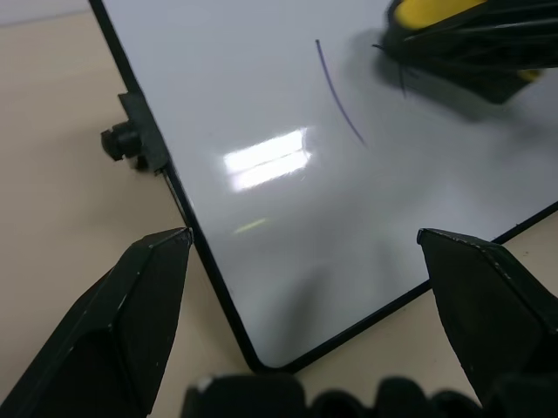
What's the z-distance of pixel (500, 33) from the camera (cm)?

11.9 centimetres

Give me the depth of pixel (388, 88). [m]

0.173 metres

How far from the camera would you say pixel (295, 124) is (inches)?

6.1 inches

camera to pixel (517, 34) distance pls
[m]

0.119 metres

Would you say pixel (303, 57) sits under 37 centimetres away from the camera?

yes

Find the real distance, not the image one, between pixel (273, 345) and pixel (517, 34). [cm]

14.7 centimetres

